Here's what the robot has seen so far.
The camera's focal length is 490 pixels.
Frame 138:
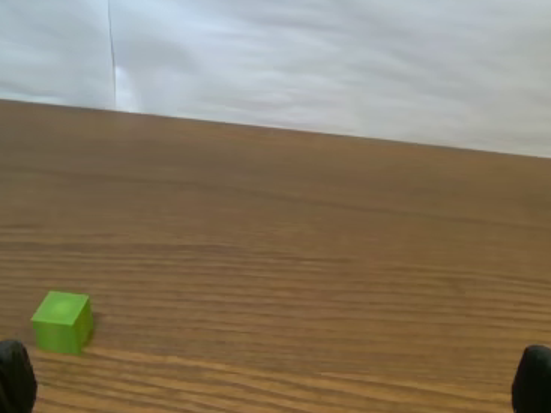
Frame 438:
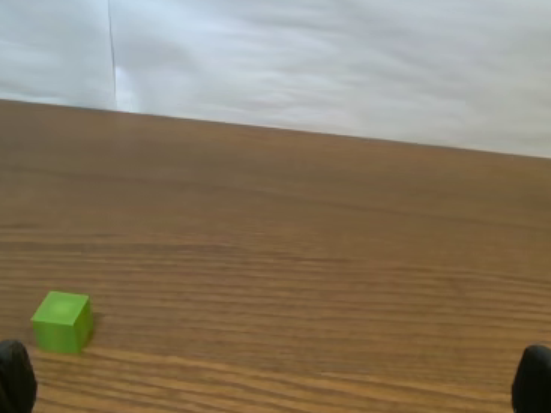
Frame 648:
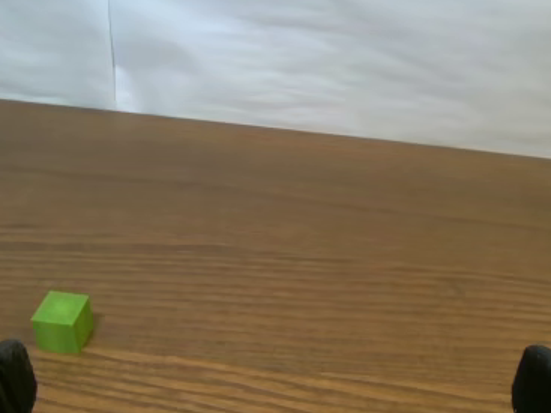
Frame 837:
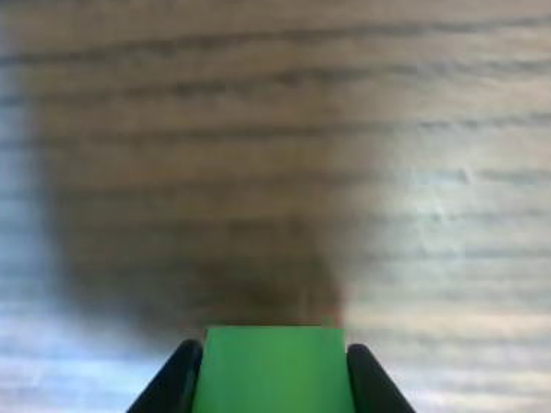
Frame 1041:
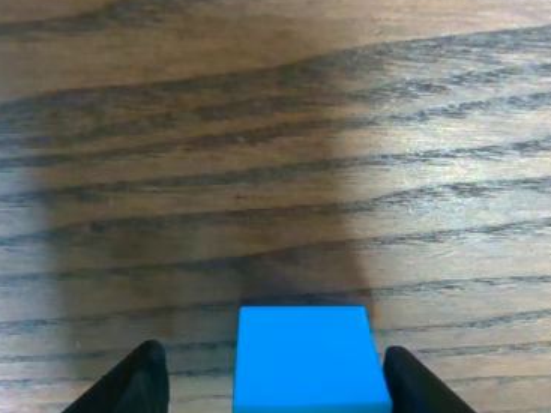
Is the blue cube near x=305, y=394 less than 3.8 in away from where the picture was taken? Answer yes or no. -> yes
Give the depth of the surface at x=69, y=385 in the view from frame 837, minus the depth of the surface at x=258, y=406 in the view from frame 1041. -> 1.4 in
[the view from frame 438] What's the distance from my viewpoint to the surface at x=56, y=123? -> 23.0 in
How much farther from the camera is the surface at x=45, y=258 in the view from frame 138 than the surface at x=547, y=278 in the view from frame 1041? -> 10.9 in
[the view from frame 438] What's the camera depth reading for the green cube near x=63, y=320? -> 11.5 in
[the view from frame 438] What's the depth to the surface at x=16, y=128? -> 22.2 in
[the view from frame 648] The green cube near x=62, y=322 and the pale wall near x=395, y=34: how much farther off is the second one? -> 10.6 in
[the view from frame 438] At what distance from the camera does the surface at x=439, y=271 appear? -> 16.0 in
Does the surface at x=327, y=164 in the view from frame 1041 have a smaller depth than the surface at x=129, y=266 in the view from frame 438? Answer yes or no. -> yes
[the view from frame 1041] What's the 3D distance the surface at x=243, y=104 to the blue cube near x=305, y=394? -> 1.9 in
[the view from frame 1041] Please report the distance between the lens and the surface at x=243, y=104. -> 3.3 in
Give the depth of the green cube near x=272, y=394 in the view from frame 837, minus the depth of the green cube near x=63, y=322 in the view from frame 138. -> -8.5 in
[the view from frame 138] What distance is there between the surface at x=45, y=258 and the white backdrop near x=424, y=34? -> 17.9 in
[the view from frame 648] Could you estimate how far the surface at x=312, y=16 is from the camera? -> 21.9 in
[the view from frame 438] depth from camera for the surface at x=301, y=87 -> 23.6 in
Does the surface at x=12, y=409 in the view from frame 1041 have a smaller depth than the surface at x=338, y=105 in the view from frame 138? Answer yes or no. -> yes
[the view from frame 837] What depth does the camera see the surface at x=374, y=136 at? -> 3.4 in
